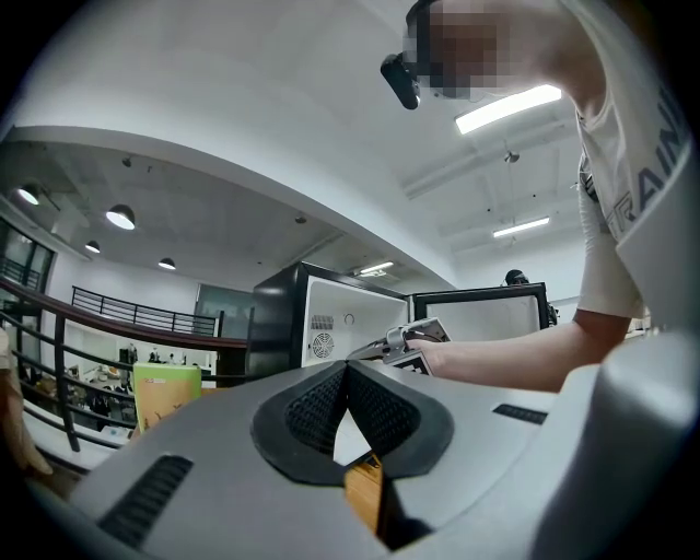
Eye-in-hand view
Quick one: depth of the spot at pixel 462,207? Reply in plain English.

2.98 m from the camera.

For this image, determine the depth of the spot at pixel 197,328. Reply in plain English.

Maybe 3.97 m.

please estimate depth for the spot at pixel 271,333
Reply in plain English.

Approximately 0.31 m.

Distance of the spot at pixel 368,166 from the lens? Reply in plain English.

I'd estimate 2.17 m.

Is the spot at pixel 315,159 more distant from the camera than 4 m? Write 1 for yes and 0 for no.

0

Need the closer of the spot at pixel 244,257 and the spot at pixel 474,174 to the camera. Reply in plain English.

The spot at pixel 474,174, it seems.

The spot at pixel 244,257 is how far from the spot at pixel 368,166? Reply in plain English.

About 4.18 m apart.

